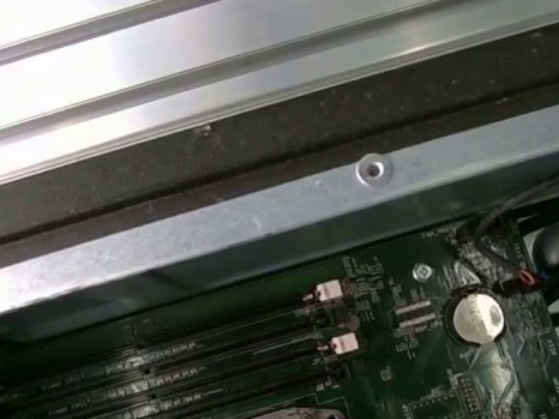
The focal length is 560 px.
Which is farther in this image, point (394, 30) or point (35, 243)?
point (394, 30)

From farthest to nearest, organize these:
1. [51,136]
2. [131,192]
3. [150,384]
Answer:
[51,136] > [150,384] > [131,192]

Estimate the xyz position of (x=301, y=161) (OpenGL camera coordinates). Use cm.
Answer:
(0.3, 0.7, -8.2)

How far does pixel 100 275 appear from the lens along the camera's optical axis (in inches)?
3.15

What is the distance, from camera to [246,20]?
0.915ft

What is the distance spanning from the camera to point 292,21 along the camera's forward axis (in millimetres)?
279

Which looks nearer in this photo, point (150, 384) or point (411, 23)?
point (150, 384)

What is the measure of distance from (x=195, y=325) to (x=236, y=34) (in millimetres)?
142

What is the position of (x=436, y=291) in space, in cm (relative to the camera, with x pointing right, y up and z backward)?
(6.4, -3.3, -22.7)

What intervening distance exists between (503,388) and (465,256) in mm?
55

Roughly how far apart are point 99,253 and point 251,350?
151 mm

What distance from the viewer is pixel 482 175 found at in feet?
0.282

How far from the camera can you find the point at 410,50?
27.7 cm

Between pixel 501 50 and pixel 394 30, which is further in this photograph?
pixel 394 30

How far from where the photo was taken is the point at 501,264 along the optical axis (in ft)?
0.737

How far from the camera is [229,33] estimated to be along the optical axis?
278 mm

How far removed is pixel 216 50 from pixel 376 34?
0.077 meters

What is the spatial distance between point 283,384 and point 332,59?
154 millimetres

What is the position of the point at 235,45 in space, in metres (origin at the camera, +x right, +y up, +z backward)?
(-0.022, 0.078, -0.277)

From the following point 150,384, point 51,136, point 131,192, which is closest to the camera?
point 131,192

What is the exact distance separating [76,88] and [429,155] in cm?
23.1

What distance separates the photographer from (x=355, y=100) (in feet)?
0.270

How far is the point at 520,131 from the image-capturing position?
0.083 meters
